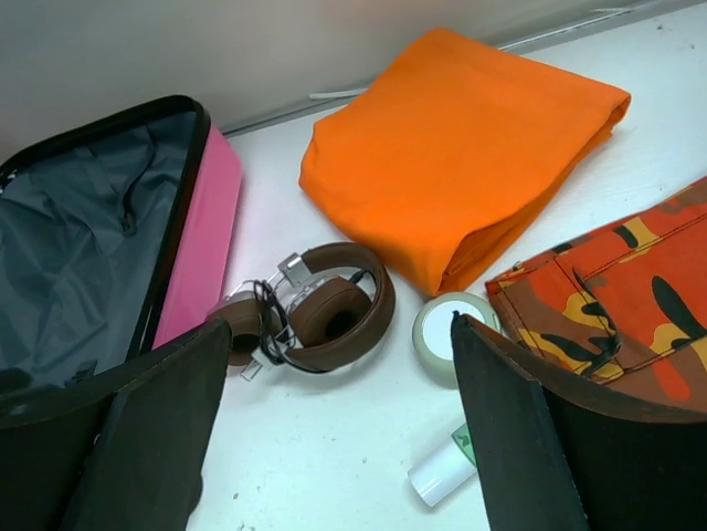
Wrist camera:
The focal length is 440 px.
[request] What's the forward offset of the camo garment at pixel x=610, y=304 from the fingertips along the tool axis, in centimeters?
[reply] Close to 10.4 cm.
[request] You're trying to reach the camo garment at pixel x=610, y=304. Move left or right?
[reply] Pretty sure it's right.
